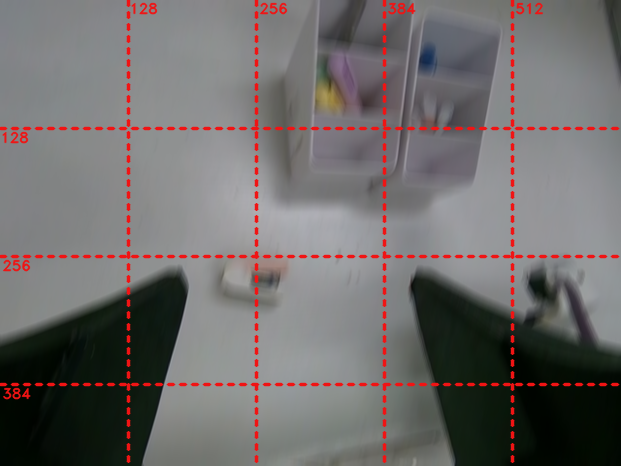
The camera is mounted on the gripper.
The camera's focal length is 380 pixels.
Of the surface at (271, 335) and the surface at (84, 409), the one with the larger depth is the surface at (271, 335).
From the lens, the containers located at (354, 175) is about 39.5 cm away.
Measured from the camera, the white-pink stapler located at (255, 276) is 37.0 cm away.
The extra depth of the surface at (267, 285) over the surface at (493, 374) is 29.1 cm.
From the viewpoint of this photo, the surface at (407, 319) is 44.0 cm away.
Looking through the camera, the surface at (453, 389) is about 11.0 cm away.
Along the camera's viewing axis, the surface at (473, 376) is 9.6 cm out.
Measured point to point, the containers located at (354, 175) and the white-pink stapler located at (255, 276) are 14.5 cm apart.
